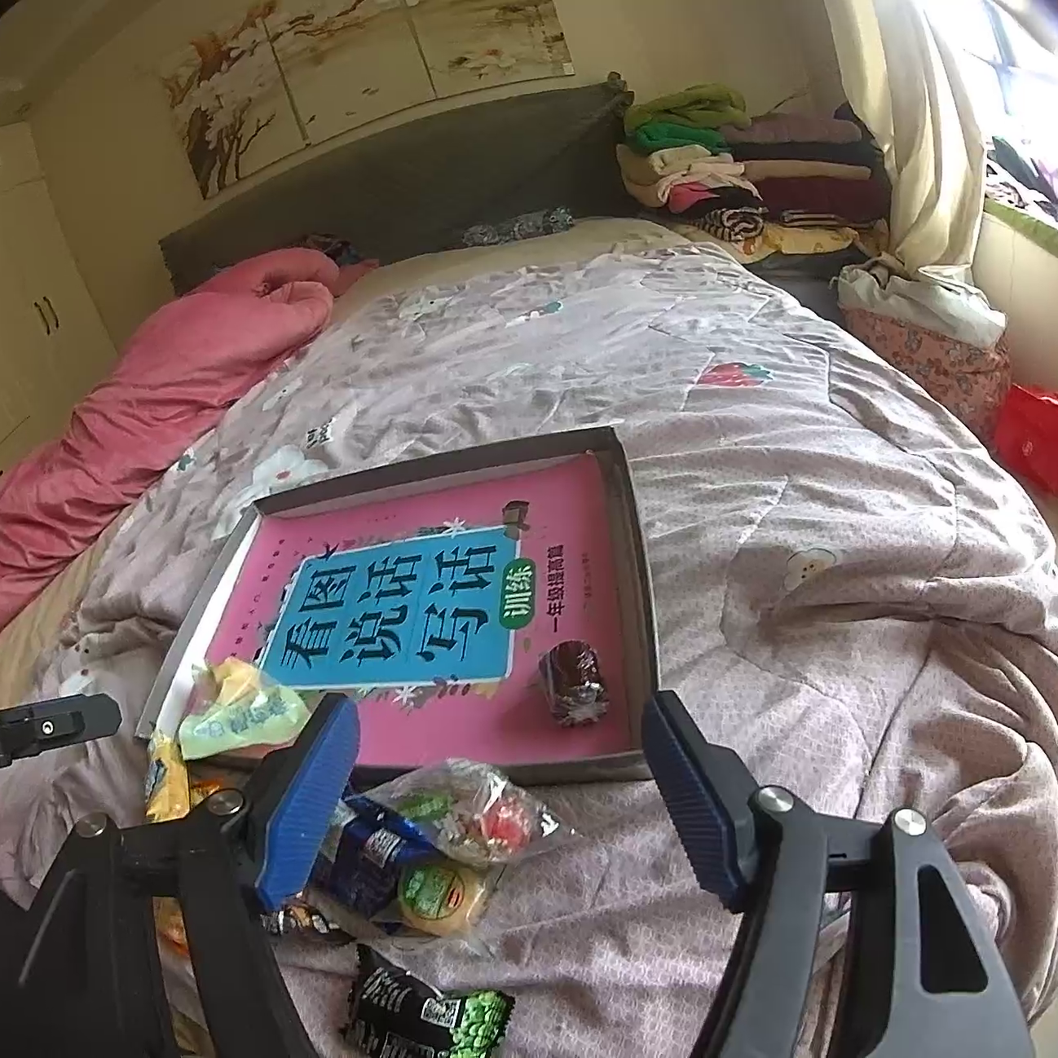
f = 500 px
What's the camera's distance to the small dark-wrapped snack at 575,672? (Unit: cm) 20.6
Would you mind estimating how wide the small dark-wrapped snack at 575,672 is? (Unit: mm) 25
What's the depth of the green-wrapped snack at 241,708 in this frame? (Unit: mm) 250
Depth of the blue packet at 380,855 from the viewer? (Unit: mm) 168
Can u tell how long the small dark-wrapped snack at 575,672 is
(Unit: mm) 38
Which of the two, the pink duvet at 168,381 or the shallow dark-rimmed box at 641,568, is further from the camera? pink duvet
